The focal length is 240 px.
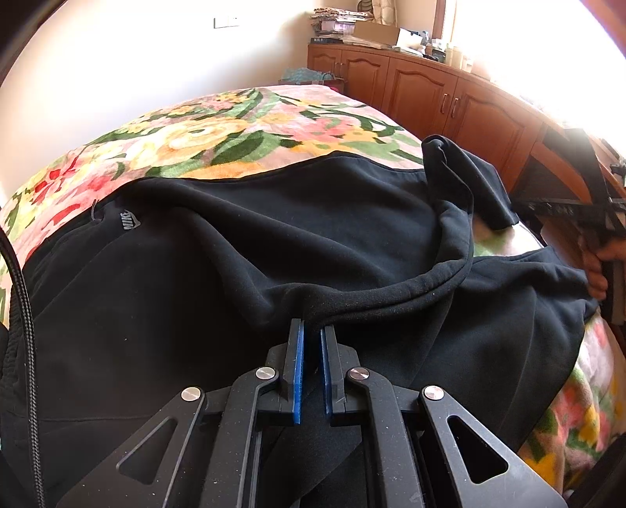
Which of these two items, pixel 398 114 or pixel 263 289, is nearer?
pixel 263 289

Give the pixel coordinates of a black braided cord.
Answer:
(24, 313)

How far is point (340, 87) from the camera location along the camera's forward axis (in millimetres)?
1117

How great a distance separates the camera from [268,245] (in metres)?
0.18

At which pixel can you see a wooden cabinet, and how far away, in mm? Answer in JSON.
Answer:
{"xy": [423, 90], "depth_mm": 765}

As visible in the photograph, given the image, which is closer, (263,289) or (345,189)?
(263,289)

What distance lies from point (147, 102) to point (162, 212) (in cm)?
148.3

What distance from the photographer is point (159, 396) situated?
118 mm

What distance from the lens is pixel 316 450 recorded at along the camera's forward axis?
100 mm

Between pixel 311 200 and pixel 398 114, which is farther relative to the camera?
pixel 398 114

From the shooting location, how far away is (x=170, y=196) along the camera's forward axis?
21.6 cm

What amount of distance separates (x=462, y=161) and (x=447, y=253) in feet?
0.48

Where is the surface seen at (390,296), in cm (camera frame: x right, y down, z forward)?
(4.3, 1.6, 13.3)

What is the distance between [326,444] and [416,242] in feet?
0.57

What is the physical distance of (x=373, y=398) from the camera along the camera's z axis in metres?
0.07

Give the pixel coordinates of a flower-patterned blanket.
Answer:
[219,129]

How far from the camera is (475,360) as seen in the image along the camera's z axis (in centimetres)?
14.6

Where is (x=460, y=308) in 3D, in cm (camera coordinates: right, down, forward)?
(11.5, 3.2, 16.6)

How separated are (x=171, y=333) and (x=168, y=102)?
1622 millimetres

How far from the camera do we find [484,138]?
2.142 ft
